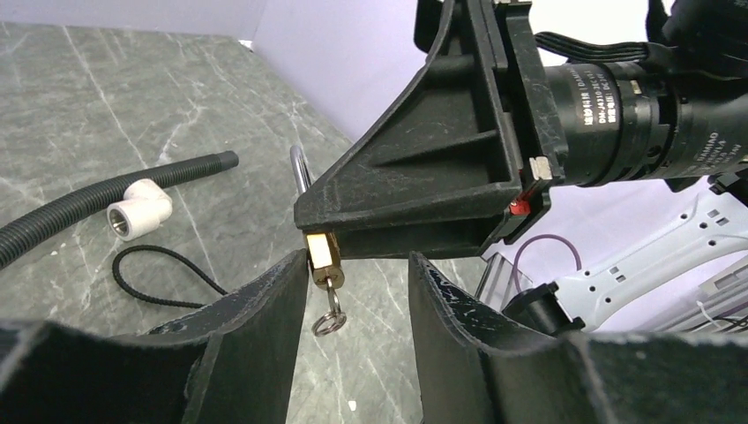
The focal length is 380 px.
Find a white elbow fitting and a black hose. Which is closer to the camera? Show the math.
White elbow fitting: at (136, 215), depth ≈ 35.5 cm
Black hose: at (48, 220), depth ≈ 32.1 cm
Depths: 32.1 < 35.5
Answer: black hose
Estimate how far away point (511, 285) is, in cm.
71.6
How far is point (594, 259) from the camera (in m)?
0.701
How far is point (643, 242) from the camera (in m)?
0.408
